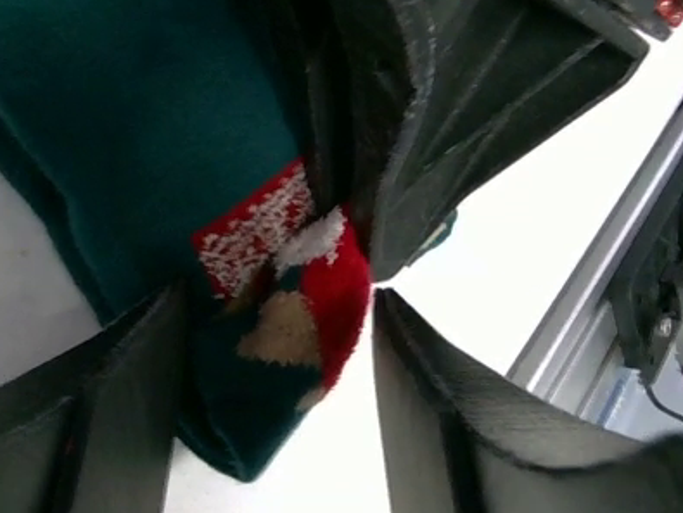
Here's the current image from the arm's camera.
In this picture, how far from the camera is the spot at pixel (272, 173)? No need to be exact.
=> 15cm
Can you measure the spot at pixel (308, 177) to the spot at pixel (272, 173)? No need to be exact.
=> 1cm
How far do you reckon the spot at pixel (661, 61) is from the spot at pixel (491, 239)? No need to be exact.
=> 20cm
